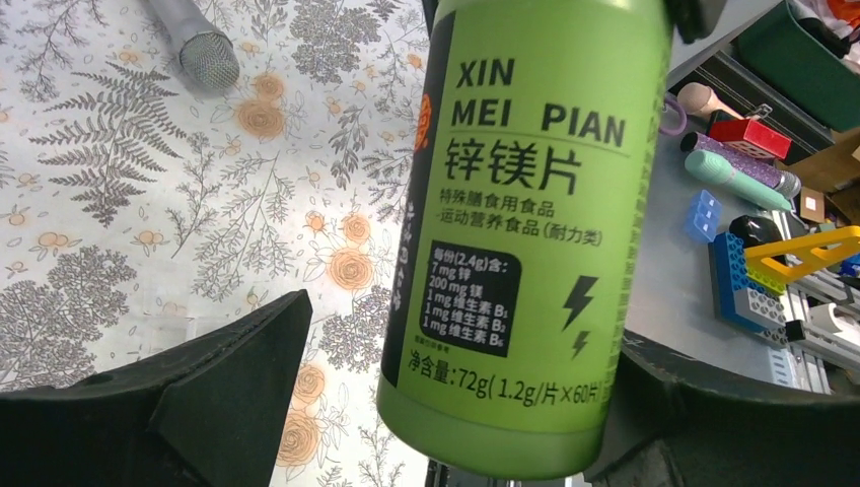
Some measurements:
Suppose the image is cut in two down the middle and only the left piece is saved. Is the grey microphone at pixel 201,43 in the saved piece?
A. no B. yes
B.
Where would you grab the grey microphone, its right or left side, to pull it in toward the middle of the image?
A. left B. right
B.
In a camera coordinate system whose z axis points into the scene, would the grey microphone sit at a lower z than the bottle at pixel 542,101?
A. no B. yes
A.
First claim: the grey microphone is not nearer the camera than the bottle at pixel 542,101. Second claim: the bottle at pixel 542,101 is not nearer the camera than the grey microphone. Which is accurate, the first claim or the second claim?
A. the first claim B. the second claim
A.
